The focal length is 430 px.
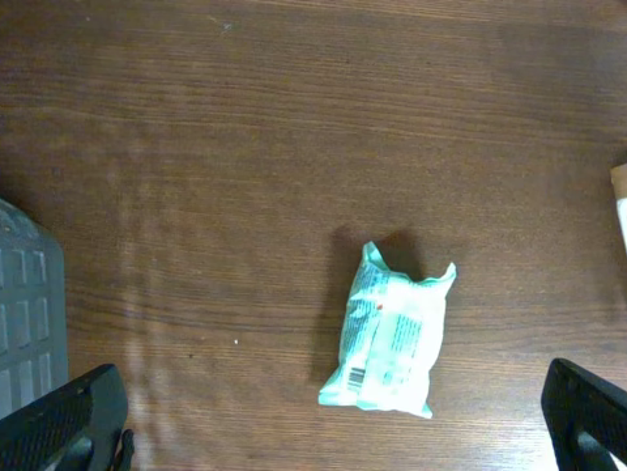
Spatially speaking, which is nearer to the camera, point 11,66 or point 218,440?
point 218,440

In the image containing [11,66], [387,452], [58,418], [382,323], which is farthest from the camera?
[11,66]

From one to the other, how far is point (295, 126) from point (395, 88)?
0.089 metres

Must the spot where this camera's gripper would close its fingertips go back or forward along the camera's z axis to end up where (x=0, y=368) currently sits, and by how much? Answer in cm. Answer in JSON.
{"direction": "forward", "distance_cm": 14.8}

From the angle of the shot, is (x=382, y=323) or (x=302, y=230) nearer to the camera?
(x=382, y=323)

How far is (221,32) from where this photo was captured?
35.6 centimetres

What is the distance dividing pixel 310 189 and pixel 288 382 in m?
0.155

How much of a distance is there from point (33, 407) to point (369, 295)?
251 mm

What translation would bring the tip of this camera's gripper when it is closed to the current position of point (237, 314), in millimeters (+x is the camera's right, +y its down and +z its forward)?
(-64, 29, 244)

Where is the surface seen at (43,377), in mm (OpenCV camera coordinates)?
(-181, 95, 293)

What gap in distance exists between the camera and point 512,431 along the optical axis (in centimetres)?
33.0

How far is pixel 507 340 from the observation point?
0.335 m

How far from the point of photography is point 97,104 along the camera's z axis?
13.90 inches

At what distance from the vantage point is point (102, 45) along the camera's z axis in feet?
1.170

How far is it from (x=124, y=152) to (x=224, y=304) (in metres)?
0.146

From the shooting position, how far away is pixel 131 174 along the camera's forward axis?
1.143 feet

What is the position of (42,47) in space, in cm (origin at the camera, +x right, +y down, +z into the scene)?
(-22.2, -15.3, 35.7)

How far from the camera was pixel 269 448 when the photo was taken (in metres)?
0.332

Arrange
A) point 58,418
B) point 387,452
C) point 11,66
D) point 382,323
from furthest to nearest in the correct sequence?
point 11,66, point 387,452, point 382,323, point 58,418

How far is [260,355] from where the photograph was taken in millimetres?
337

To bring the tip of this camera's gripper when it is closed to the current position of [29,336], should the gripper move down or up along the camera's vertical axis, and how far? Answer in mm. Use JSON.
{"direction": "down", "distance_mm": 31}

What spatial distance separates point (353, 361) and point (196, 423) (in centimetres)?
13.4

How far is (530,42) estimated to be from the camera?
1.153ft

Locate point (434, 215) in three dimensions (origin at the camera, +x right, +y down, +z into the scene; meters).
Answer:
(0.099, -0.017, 0.343)

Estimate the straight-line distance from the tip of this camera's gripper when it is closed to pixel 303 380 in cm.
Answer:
25.3

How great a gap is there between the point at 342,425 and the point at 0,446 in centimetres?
29.9

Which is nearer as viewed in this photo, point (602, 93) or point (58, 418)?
point (58, 418)
